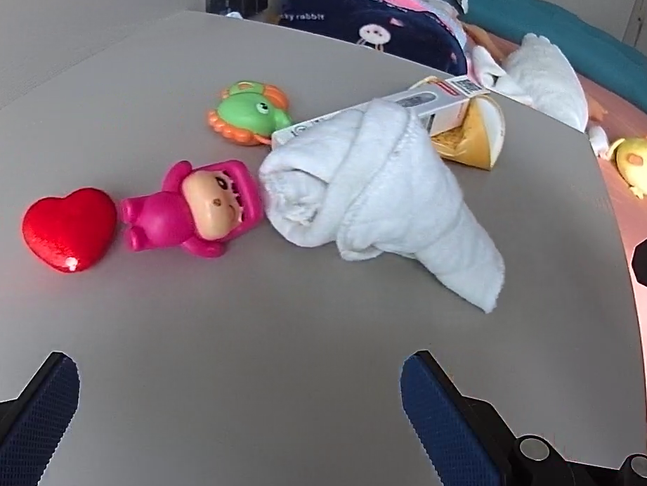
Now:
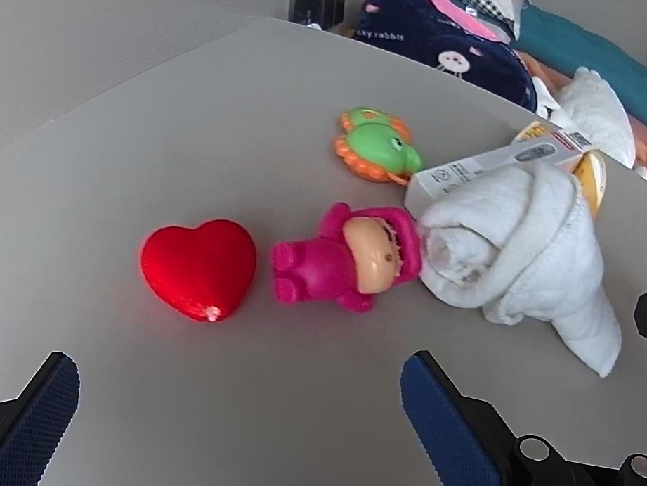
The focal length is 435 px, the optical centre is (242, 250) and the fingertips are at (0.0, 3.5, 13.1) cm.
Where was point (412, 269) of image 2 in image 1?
[252, 213]
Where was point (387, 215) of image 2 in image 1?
[225, 167]
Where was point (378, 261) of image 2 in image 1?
[210, 207]
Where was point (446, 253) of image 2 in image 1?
[277, 195]
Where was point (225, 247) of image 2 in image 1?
[82, 209]
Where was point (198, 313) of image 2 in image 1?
[61, 264]
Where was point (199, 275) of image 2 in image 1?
[61, 233]
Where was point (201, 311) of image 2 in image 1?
[63, 263]
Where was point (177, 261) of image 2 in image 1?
[46, 224]
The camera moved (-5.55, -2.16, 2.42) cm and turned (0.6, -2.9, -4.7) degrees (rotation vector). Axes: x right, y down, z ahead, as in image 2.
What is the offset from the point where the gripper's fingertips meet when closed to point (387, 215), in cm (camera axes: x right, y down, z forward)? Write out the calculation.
In image 1: (225, 167)
Lens distortion: small
Without the rotation = (225, 167) rotated by (-0.6, 2.9, 4.7) degrees = (254, 172)
Shift in x = 254 - 387 = -133 px
Pixels from centre = 254 - 242 = 12 px
Depth = (focal length * move right - pixels from centre * move ahead) / shift = (435 * (-5.55) - 12 * 2.42) / (-133) = (-2414.25 - 29.04) / (-133) = -2443.29 / (-133) = 18.4 cm
Right of the camera ≈ 6.4 cm
Down from the camera ≈ -1.5 cm
From the fingertips = (right, down, depth) - fingertips = (6.4, -1.5, 18.4) - (0.0, 3.5, 13.1) = (6.4, -5.0, 5.3) cm
Would the fingertips close on that exact spot? no
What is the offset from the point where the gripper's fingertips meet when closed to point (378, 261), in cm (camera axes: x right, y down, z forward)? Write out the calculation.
In image 1: (210, 207)
Lens distortion: small
Without the rotation = (210, 207) rotated by (-0.6, 2.9, 4.7) degrees = (235, 210)
Shift in x = 235 - 378 = -143 px
Pixels from centre = 235 - 242 = -7 px
Depth = (focal length * move right - pixels from centre * move ahead) / shift = (435 * (-5.55) - (-7) * 2.42) / (-143) = (-2414.25 - (-16.94)) / (-143) = -2397.31 / (-143) = 16.8 cm
Right of the camera ≈ 5.4 cm
Down from the camera ≈ 0.4 cm
From the fingertips = (right, down, depth) - fingertips = (5.4, 0.4, 16.8) - (0.0, 3.5, 13.1) = (5.4, -3.1, 3.7) cm
Would the fingertips close on that exact spot? no
